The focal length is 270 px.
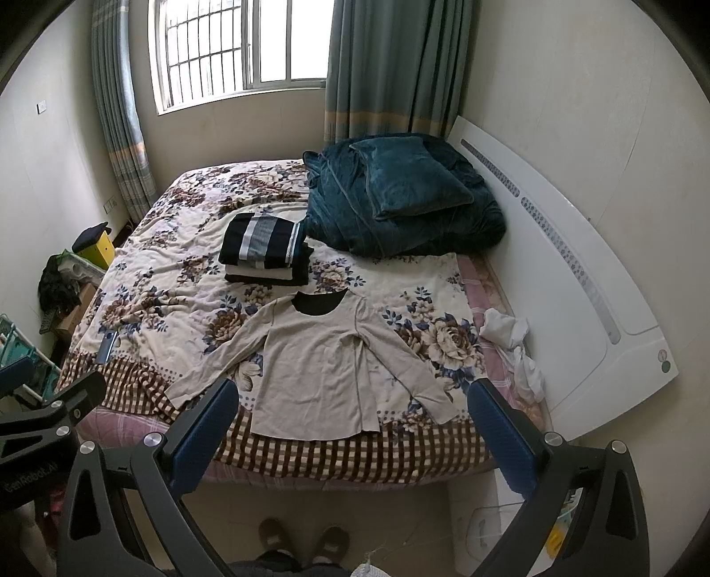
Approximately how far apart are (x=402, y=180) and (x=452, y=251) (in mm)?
386

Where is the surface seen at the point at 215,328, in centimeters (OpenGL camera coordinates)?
(-46.9, -9.8, -83.1)

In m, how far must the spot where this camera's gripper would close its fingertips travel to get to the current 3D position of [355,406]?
0.637

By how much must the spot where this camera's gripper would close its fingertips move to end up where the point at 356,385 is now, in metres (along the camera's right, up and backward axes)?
(0.003, -0.208, -0.624)

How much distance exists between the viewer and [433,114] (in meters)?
1.542

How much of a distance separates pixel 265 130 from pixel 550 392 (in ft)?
7.712

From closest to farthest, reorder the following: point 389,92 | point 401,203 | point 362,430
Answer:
point 362,430 < point 401,203 < point 389,92

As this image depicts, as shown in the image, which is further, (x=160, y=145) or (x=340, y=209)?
(x=160, y=145)

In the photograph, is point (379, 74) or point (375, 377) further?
point (379, 74)

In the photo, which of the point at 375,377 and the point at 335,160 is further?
the point at 335,160

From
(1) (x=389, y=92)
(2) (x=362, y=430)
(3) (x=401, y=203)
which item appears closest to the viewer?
(2) (x=362, y=430)

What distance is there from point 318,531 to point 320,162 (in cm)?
187.2

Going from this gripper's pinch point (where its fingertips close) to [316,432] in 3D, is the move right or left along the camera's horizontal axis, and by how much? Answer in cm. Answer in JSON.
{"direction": "left", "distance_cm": 10.2}

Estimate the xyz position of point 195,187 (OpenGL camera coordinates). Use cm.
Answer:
(-104.2, 73.1, -145.4)

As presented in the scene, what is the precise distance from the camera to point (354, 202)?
3.636ft

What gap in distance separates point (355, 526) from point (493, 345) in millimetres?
906

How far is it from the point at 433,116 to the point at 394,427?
6.310 feet

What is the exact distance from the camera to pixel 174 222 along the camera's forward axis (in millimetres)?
1198

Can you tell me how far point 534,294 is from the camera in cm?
88.3

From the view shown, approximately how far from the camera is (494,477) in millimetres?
682

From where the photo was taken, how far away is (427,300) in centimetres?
99.1

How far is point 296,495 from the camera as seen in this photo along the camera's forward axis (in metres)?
0.891

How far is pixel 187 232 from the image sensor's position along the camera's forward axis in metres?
1.137

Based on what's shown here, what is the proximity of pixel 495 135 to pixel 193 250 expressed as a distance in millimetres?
1635

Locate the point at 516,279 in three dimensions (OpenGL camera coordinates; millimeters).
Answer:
(676, 85, -997)

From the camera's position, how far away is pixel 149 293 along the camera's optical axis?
2.894ft

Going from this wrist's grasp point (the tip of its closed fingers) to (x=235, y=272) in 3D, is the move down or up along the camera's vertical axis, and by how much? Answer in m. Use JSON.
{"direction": "up", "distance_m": 0.136}
